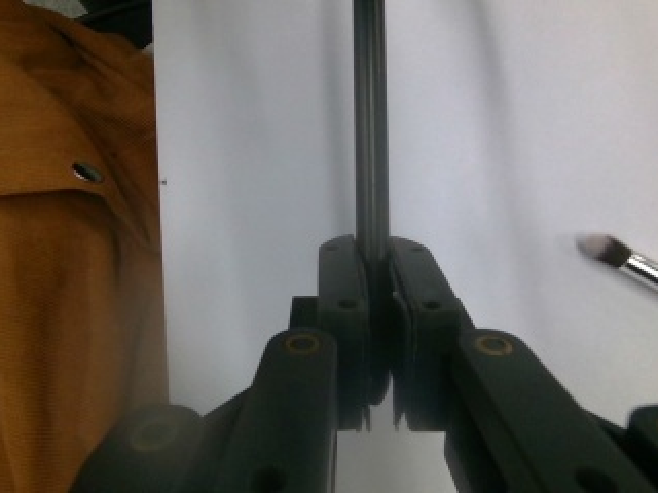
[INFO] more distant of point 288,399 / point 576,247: Point 576,247.
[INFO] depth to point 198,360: 168 millimeters.
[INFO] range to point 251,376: 164 millimeters.
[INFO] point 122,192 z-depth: 245 millimeters.
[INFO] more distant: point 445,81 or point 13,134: Point 13,134.
